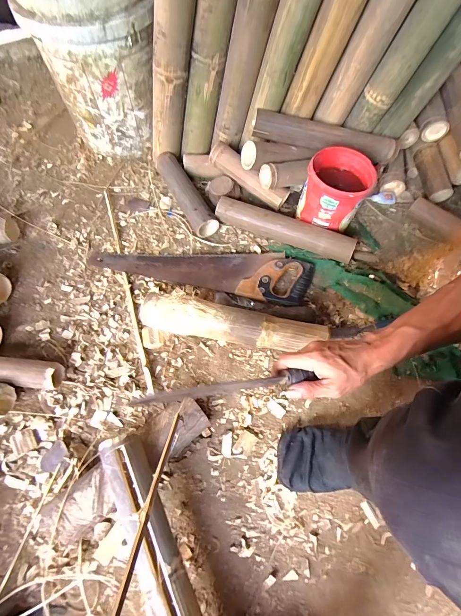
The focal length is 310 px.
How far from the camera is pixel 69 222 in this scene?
0.770 metres

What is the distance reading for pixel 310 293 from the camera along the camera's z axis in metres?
0.701

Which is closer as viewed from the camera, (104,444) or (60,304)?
(104,444)

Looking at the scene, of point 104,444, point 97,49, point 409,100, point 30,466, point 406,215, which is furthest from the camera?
point 406,215

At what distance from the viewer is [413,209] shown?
2.472 feet

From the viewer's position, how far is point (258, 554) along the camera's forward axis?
0.478 meters

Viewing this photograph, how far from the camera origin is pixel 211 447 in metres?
0.544

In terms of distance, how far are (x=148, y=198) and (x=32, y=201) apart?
30.5cm

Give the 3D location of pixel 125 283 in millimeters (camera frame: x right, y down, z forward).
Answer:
(-235, -56, 694)

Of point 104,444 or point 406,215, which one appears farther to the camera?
point 406,215

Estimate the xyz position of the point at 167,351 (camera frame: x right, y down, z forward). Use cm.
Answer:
(-12.9, 8.9, 63.5)

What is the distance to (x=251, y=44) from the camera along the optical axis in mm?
614

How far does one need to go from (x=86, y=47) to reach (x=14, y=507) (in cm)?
85.8

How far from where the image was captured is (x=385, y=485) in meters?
0.175

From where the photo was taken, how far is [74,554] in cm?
46.9

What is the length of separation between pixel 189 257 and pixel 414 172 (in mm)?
671

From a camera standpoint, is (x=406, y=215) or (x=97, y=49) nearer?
(x=97, y=49)

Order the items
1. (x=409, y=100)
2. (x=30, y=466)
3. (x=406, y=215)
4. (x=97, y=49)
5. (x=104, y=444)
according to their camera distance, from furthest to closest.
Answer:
(x=406, y=215)
(x=409, y=100)
(x=97, y=49)
(x=30, y=466)
(x=104, y=444)

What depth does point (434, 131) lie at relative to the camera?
0.771 meters

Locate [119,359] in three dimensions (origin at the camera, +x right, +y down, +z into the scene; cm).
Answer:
(-22.0, 10.2, 61.4)

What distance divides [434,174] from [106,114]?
0.825 metres

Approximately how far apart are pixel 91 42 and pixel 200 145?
28.9 cm

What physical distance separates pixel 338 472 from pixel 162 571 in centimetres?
28.6
